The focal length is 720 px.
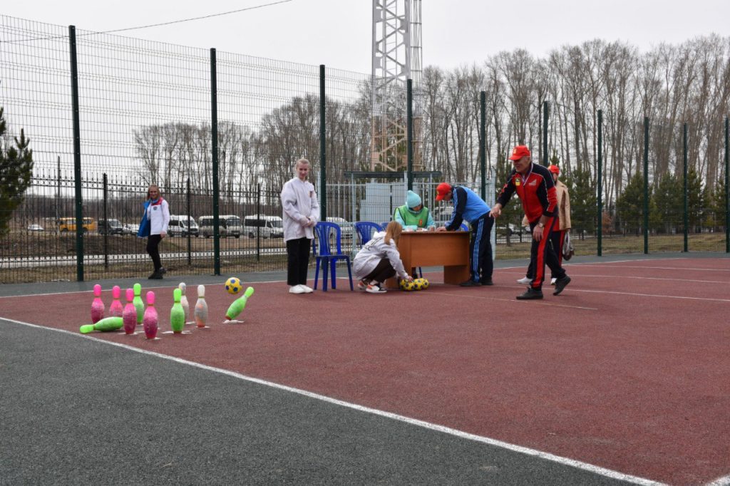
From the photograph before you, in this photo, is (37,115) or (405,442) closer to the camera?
(405,442)

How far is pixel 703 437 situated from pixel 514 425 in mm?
904

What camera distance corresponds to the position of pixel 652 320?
7551mm

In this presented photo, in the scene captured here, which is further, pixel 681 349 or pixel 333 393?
pixel 681 349

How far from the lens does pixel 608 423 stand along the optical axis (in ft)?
12.3

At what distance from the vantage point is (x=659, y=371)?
198 inches

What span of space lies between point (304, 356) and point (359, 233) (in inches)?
282

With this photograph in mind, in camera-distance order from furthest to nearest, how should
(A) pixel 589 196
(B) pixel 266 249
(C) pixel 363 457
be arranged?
(A) pixel 589 196 > (B) pixel 266 249 > (C) pixel 363 457

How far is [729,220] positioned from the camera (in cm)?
2395

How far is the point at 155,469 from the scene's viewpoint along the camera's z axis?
3.10 metres

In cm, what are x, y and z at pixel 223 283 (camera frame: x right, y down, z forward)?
(-243, 70, 1240)

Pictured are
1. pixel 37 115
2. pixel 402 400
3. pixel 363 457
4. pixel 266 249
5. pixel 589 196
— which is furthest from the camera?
pixel 589 196

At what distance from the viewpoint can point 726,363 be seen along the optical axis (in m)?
5.29

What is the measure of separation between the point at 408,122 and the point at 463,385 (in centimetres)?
1266

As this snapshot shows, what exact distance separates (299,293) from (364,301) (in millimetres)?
1320

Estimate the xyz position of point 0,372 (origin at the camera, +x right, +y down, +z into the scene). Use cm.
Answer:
(-255, 90, 504)

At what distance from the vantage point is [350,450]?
3.35 metres

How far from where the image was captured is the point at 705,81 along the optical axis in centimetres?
5275

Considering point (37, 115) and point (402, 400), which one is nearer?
point (402, 400)

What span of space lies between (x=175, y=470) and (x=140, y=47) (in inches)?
467

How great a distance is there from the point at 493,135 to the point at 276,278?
30.6 meters

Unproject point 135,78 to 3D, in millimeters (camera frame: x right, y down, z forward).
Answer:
(-4253, -3039, 13344)

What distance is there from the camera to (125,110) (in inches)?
519
